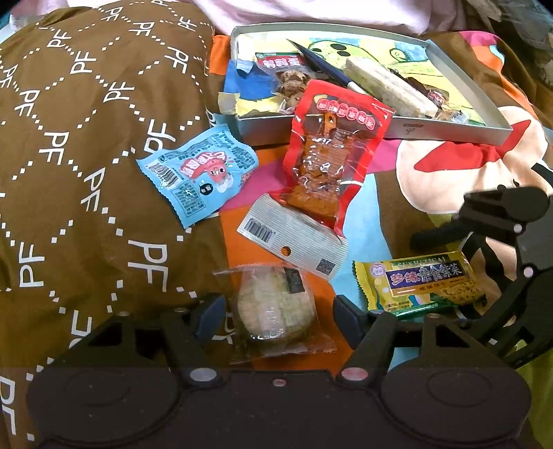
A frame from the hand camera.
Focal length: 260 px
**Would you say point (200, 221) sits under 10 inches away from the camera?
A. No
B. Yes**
B

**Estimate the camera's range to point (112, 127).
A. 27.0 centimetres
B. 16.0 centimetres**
B

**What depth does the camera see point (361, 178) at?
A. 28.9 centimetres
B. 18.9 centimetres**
B

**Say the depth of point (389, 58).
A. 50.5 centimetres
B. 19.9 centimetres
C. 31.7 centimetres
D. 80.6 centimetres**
C

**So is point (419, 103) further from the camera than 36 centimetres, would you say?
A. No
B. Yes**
A

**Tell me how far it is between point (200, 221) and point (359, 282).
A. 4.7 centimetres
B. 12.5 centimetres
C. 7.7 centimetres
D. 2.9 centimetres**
B

